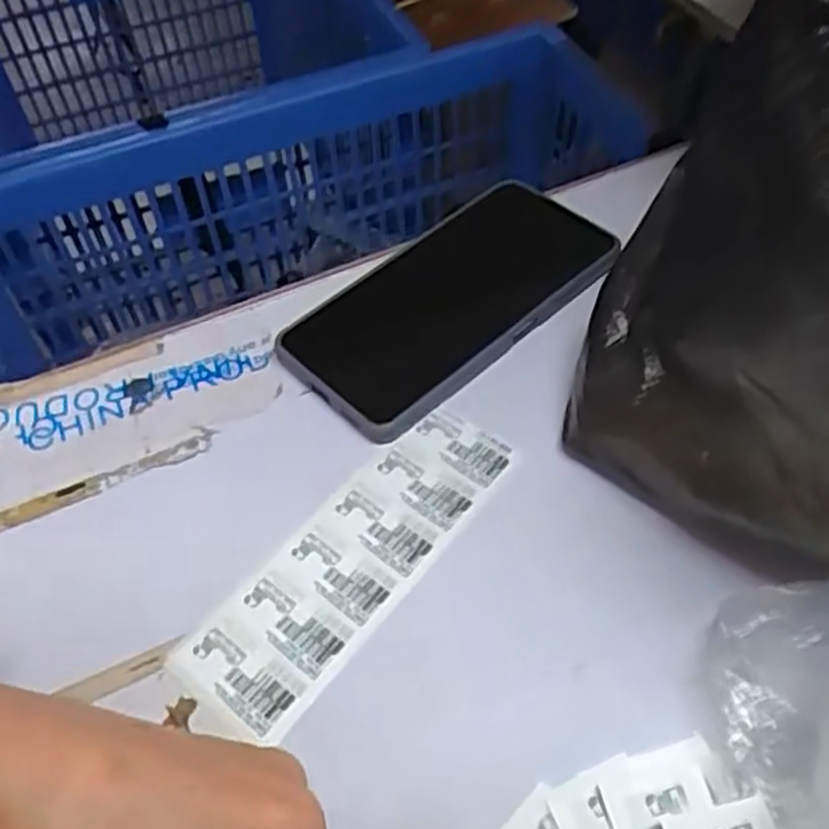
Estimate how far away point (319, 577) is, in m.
0.321
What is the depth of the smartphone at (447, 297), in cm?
39.9
